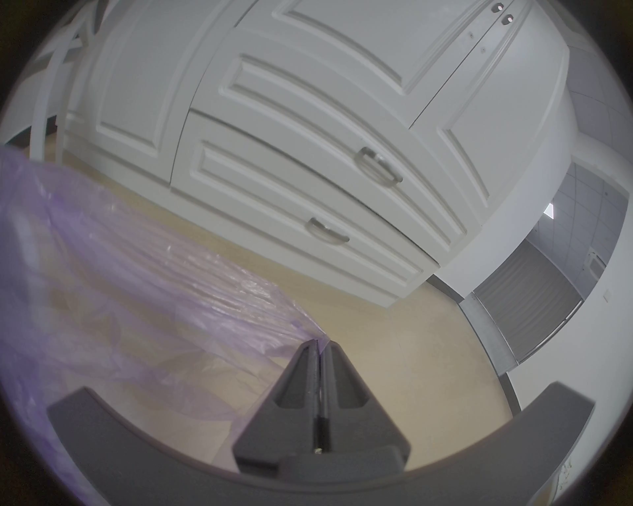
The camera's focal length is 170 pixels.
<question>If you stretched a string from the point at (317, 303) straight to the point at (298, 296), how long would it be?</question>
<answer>2.4 inches</answer>
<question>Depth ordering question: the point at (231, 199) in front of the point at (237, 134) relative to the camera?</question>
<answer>No</answer>
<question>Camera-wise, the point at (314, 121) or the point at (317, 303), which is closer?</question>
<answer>The point at (314, 121)</answer>
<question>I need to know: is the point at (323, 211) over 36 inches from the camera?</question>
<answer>No</answer>
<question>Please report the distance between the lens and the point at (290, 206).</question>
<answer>14.7 inches</answer>
